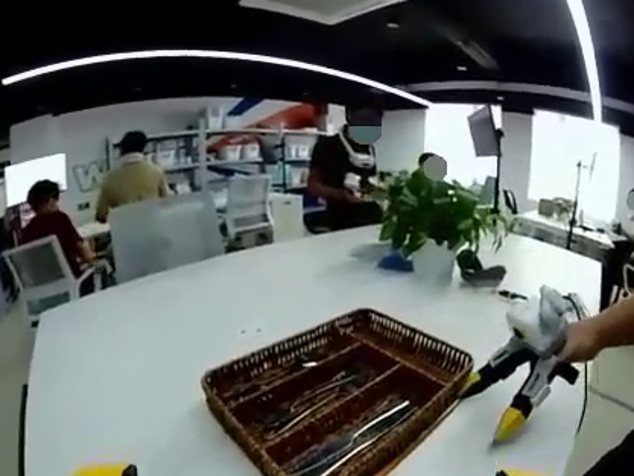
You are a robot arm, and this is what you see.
Let me know the depth of point [169, 352]. Give it in centimetres.
Answer:
50.1
Let me know the depth of point [158, 221]. Give it in centimetres.
Answer:
118.7
Let me know the depth of point [516, 279]. Give it in centimetres.
Answer:
93.2
